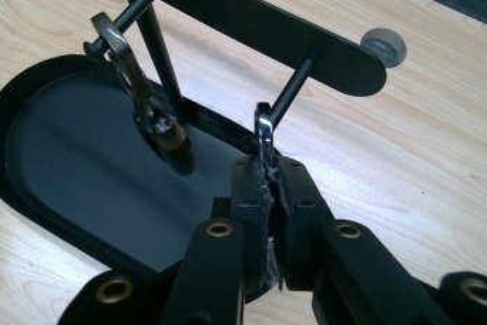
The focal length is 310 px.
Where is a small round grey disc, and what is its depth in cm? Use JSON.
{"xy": [383, 44], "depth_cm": 33.5}
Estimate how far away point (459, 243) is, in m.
0.283
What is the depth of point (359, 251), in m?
0.066
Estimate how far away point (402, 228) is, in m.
0.286
